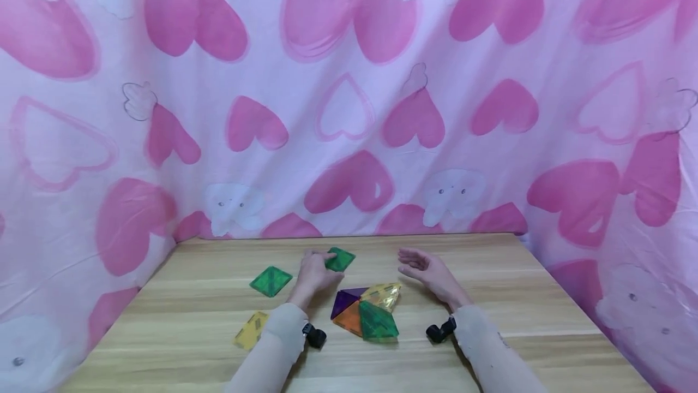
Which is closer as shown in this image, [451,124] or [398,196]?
[451,124]

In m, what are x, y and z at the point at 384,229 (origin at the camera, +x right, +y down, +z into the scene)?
(0.109, 0.114, 0.761)

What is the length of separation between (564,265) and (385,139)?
0.568 meters

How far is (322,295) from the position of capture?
22.81 inches

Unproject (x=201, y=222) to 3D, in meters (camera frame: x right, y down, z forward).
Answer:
(-0.413, 0.084, 0.719)

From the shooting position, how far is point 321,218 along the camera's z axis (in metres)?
0.729

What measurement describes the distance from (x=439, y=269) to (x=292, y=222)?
1.341 feet

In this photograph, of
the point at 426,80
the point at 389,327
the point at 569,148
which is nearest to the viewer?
the point at 389,327

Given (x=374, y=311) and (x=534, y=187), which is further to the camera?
(x=534, y=187)

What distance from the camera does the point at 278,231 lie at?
747 millimetres

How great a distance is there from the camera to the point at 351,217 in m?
0.737

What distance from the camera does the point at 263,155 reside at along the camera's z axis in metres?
0.620

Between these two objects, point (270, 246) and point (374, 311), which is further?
point (270, 246)

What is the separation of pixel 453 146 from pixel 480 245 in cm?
30.9

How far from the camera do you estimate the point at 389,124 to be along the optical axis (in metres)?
0.610

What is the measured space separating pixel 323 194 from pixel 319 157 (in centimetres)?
11.5

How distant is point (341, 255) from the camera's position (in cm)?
69.4

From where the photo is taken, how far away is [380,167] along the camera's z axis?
67.8 centimetres

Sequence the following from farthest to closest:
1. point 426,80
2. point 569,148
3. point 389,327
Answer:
point 569,148, point 426,80, point 389,327

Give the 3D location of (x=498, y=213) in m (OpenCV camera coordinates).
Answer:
(0.441, 0.057, 0.742)

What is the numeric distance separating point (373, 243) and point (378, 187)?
7.34 inches

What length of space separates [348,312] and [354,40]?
617 millimetres

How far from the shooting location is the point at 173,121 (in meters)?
0.557
